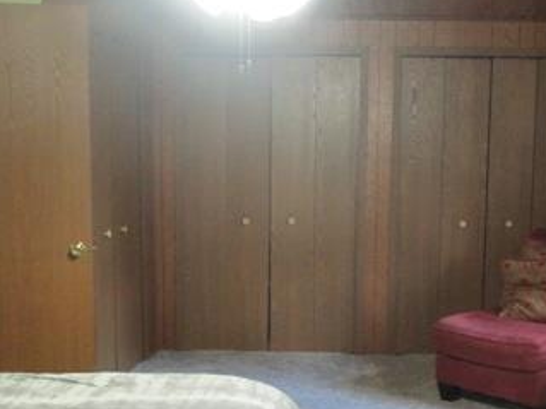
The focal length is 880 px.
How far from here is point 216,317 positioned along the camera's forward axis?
5665 mm

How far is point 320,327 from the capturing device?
5590 mm

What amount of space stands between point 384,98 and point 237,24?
0.99 meters

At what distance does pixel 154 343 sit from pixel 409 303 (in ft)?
5.37

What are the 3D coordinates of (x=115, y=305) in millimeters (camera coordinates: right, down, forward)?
(-827, 536, 4705)

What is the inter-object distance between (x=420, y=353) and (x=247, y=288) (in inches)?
46.6

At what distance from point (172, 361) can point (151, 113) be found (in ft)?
5.01

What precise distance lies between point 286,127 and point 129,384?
3.44 metres

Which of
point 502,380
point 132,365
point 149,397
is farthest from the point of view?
point 132,365

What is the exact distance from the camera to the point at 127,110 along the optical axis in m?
4.98

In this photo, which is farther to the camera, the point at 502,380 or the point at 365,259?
the point at 365,259

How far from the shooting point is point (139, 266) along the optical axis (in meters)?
5.25

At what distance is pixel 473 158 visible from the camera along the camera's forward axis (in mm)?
5417

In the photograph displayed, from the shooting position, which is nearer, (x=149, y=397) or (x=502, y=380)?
(x=149, y=397)

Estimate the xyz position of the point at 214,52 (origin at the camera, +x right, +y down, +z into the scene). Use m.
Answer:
(-0.35, -0.93, 5.58)

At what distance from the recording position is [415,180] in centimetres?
547

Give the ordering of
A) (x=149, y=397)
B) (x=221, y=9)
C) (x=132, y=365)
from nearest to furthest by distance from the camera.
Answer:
1. (x=149, y=397)
2. (x=221, y=9)
3. (x=132, y=365)

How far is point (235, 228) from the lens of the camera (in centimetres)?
562

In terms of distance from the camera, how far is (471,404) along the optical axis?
4.38m

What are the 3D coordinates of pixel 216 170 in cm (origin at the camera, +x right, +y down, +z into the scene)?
(-35, -21, 561)

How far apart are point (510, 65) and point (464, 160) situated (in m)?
0.63

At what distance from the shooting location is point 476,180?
542 centimetres

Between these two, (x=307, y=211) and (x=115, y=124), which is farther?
(x=307, y=211)
